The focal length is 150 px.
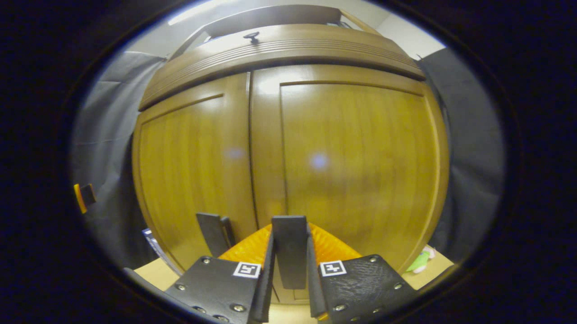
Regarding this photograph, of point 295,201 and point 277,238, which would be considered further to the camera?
point 295,201

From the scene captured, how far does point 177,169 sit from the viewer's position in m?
0.153

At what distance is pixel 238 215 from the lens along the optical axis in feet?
0.485

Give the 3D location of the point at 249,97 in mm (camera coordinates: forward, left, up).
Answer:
(143, 45, 88)

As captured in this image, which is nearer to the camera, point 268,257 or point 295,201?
point 268,257

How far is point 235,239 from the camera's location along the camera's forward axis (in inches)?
5.83

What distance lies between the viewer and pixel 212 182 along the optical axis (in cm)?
15.1

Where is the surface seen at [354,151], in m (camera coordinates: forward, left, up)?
(0.138, -0.068, 0.016)

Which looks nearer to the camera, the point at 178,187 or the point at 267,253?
the point at 267,253

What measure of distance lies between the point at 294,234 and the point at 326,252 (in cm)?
3.4

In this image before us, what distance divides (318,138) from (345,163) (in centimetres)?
4.0

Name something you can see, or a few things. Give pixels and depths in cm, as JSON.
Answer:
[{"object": "flat dark handle", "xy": [290, 251], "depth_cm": 10.8}]

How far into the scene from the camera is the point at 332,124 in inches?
5.48

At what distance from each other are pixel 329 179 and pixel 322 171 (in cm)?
1.2

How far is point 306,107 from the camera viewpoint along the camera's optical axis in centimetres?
14.0

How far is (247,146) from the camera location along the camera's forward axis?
145 millimetres

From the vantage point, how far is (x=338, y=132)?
0.456ft

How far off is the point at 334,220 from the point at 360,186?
51mm
